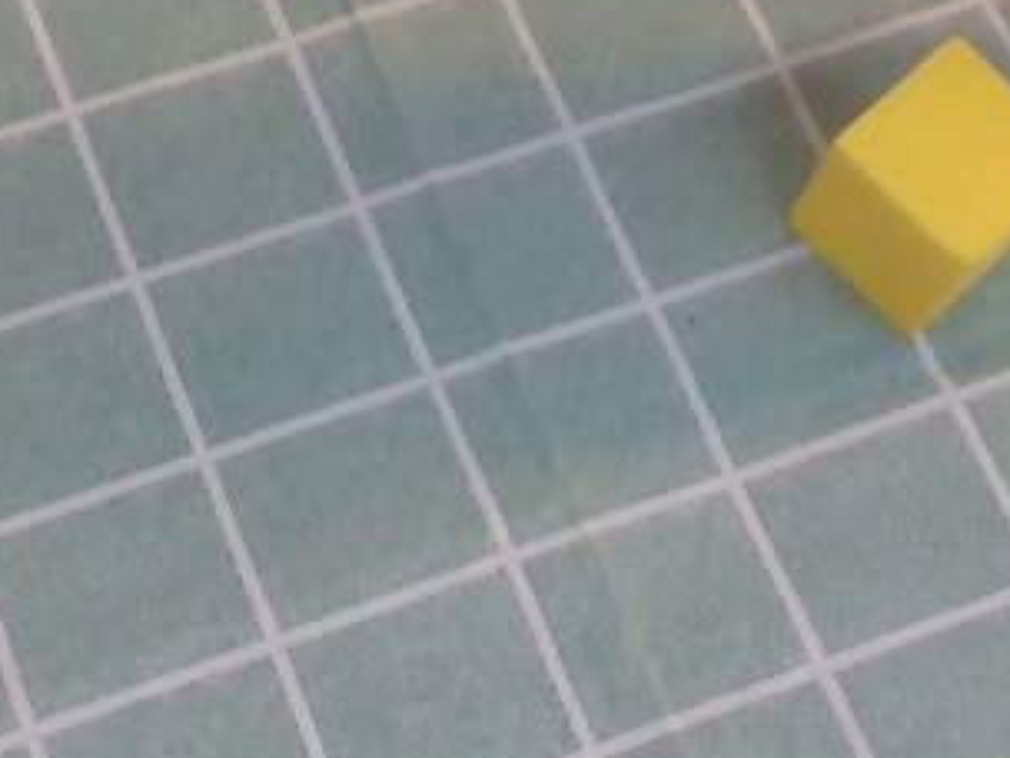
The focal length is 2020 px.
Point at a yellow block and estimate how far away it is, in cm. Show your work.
Position in the image: (951, 167)
Edge pixels: (865, 116), (1001, 252)
Apparent size = √((1001 − 865)² + (252 − 116)²) = 192 px
Physical size ≈ 3.6 cm
Depth = focal length × physical size / apparent size = 2020 × 3.6 / 192 = 37.9 cm
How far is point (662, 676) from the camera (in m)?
0.379
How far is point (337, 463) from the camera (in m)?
0.391
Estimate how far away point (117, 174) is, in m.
0.412
